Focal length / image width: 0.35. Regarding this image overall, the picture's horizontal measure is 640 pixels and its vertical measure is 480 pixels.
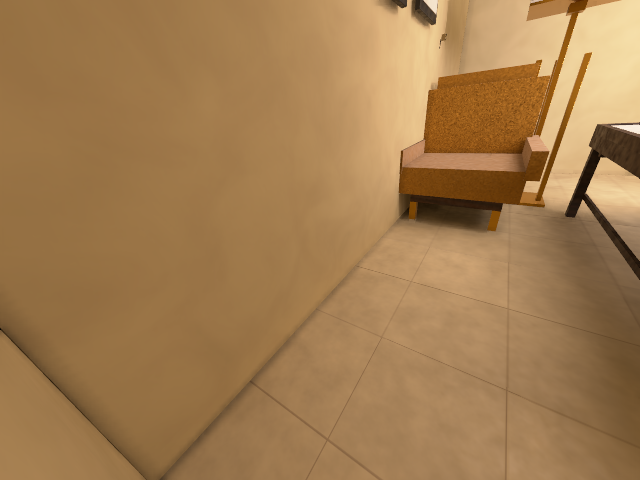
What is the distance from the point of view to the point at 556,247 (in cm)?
175.5

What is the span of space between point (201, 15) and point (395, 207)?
1976 millimetres

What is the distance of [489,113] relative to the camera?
2238 mm

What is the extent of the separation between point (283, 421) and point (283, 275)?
0.551 meters

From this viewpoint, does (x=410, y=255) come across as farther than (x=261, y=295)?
Yes

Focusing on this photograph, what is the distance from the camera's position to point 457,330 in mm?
1191

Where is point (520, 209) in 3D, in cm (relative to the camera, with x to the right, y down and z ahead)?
(198.2, -30.1, 239.0)

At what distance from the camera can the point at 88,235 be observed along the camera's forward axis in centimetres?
51.8

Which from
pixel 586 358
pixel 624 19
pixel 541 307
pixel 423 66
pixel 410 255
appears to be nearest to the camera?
pixel 586 358

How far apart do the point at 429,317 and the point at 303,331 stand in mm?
669

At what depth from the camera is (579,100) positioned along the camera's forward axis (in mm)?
2978

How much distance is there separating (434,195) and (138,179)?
6.906 feet

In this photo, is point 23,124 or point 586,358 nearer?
point 23,124

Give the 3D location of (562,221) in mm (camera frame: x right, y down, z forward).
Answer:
(2103, -160, 2098)

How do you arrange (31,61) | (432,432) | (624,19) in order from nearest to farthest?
(31,61), (432,432), (624,19)

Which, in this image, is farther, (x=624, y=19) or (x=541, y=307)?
(x=624, y=19)

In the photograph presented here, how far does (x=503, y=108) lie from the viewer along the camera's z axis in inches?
85.47

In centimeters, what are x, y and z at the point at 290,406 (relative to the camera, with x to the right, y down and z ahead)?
(-11.5, 65.0, 94.3)

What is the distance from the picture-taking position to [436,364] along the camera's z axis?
1045 millimetres

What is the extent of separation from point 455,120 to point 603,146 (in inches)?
42.96

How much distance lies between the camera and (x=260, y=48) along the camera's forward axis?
2.526 ft

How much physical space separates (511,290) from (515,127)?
1.652 metres

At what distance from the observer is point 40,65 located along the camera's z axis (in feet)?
1.383
